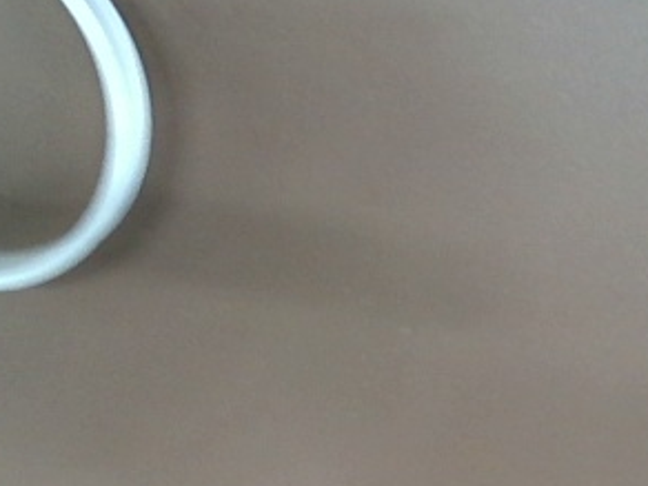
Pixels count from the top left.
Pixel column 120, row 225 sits 0.392 m from the camera.
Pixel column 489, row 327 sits 0.385 m from the camera.
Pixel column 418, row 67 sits 0.352 m from the camera.
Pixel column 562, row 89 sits 0.347 m from the camera.
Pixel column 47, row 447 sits 0.439 m from the camera.
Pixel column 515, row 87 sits 0.349 m from the camera.
